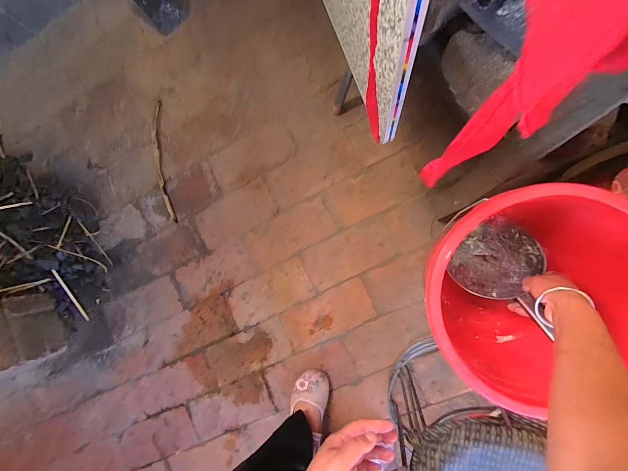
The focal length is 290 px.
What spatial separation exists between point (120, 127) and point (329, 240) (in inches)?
26.69

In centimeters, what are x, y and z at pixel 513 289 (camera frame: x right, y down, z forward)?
(37.2, 10.0, 52.5)

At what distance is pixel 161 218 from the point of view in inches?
32.87

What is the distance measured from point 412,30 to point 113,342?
104.7cm

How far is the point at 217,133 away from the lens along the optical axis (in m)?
0.788

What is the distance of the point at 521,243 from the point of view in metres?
0.519

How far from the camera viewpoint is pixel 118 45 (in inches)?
33.52

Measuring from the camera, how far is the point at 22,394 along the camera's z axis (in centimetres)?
95.2

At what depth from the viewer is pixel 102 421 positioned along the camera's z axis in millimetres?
897

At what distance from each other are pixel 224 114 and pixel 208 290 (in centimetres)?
48.8

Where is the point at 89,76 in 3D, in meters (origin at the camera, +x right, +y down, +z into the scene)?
(-0.655, -0.467, 0.866)

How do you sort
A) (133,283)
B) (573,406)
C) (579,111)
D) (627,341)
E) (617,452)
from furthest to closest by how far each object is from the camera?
1. (133,283)
2. (627,341)
3. (579,111)
4. (573,406)
5. (617,452)

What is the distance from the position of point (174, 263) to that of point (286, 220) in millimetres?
351

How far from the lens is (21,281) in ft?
2.817

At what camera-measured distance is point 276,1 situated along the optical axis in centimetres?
77.8

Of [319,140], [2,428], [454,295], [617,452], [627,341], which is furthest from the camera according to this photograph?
[2,428]

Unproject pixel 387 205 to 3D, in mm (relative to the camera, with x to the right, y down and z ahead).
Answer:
(186, -76, 718)

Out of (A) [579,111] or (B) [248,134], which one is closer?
(A) [579,111]

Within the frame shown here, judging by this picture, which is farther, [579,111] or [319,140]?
[319,140]

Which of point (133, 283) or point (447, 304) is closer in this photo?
point (447, 304)

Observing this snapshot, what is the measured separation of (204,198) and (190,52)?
40.0 cm

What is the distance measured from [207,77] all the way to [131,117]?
0.249 meters

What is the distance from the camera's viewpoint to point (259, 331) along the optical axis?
79.3 cm
